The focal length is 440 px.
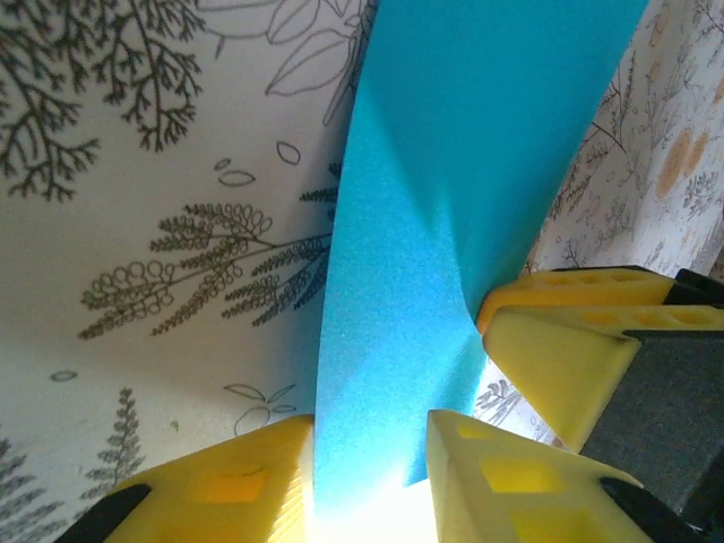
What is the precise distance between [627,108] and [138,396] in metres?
0.187

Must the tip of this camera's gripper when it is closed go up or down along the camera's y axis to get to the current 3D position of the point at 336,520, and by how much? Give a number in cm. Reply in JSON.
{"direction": "down", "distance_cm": 4.4}

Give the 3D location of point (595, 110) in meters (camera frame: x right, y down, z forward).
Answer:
(0.077, -0.054, 0.146)

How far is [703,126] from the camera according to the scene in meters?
0.250

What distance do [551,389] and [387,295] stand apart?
5.3 centimetres

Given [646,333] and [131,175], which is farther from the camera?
[646,333]

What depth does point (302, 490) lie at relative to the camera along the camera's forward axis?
0.239 feet

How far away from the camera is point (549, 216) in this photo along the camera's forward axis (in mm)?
157

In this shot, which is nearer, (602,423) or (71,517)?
(71,517)

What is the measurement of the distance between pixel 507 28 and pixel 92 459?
12.0 cm

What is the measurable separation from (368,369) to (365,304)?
21mm

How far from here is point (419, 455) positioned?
158 millimetres

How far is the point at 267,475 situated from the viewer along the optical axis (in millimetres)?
67

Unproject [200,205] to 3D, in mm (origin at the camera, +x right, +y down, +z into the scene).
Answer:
(-26, -11, 69)

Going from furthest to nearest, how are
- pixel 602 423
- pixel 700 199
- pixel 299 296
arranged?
1. pixel 700 199
2. pixel 602 423
3. pixel 299 296

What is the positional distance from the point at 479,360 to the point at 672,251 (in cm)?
25.9

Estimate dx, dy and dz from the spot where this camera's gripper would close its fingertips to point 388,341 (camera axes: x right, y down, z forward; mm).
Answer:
(4, -16, 24)

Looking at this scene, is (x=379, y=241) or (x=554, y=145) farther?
(x=554, y=145)

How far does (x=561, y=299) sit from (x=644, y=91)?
0.316 feet

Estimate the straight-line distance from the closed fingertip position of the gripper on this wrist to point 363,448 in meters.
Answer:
0.042

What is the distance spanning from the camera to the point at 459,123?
0.333 ft

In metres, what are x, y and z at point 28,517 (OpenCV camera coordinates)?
(-0.054, 0.039, 0.070)

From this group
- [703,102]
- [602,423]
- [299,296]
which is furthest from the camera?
[703,102]

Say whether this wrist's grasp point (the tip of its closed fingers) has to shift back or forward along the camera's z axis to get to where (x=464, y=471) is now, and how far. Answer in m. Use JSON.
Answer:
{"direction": "back", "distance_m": 0.028}

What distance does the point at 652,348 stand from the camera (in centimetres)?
10.6

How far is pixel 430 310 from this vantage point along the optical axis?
12.5 centimetres

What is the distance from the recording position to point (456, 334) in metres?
0.141
